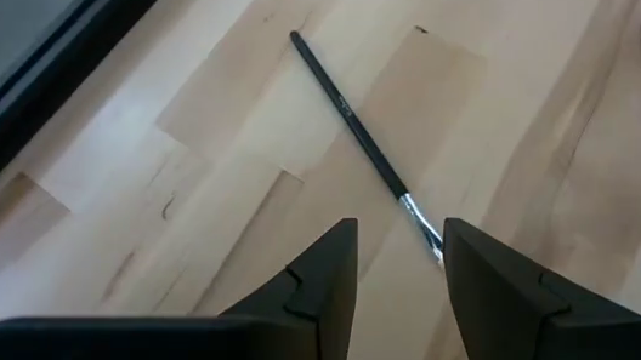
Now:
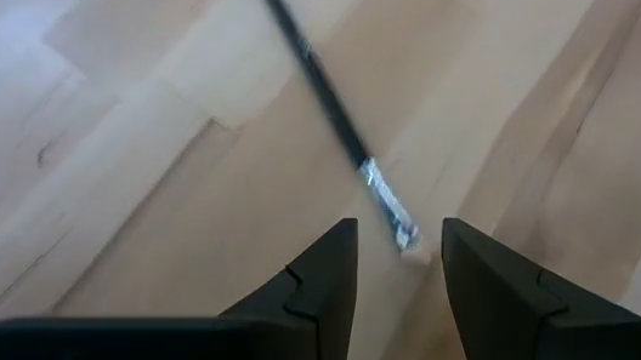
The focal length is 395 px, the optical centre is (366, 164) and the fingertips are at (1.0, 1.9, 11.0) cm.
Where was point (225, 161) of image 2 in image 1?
[296, 203]
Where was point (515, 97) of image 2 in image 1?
[519, 128]
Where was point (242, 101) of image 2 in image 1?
[303, 155]
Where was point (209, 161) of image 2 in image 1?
[284, 204]
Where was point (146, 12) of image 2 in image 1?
[225, 94]
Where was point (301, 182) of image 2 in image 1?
[354, 214]
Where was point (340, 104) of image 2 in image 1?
[380, 150]
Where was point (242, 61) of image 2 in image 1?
[300, 124]
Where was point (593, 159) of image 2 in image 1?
[590, 171]
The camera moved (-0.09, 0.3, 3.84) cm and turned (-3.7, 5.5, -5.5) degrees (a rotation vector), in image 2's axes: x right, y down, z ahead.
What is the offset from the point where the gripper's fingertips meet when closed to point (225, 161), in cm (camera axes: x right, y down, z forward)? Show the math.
In image 1: (296, 203)
Lens distortion: small
With the camera's turn undone = (296, 203) rotated by (3.7, -5.5, 5.5) degrees = (254, 169)
Parallax in x = 254 − 225 = 29 px
Pixels from centre = 254 − 366 = -112 px
Depth = (focal length × move right − pixels from centre × move ahead) ÷ parallax = (395 × (-0.09) − (-112) × 3.84) ÷ 29 = (-35.55 − (-430.08)) ÷ 29 = 394.53 ÷ 29 = 13.6 cm
Right of the camera = (x − centre x) × depth ÷ focal length = (225 − 366) × 13.6 ÷ 395 = -4.9 cm
Down from the camera = (y − centre y) × depth ÷ focal length = (161 − 164) × 13.6 ÷ 395 = -0.1 cm
From the fingertips = (right, down, depth) − fingertips = (-4.9, -0.1, 13.6) − (1.0, 1.9, 11.0) = (-5.9, -2.0, 2.6) cm
Between the fingers? no
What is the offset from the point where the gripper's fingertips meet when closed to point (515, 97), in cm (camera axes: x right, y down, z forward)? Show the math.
In image 1: (519, 128)
Lens distortion: small
With the camera's turn undone = (519, 128) rotated by (3.7, -5.5, 5.5) degrees = (482, 116)
Parallax in x = 482 − 515 = -33 px
Pixels from centre = 482 − 366 = 116 px
Depth = (focal length × move right − pixels from centre × move ahead) ÷ parallax = (395 × (-0.09) − 116 × 3.84) ÷ (-33) = (-35.55 − 445.44) ÷ (-33) = -480.99 ÷ (-33) = 14.6 cm
Right of the camera = (x − centre x) × depth ÷ focal length = (515 − 366) × 14.6 ÷ 395 = 5.5 cm
Down from the camera = (y − centre y) × depth ÷ focal length = (97 − 164) × 14.6 ÷ 395 = -2.5 cm
From the fingertips = (right, down, depth) − fingertips = (5.5, -2.5, 14.6) − (1.0, 1.9, 11.0) = (4.5, -4.4, 3.6) cm
Between the fingers? no
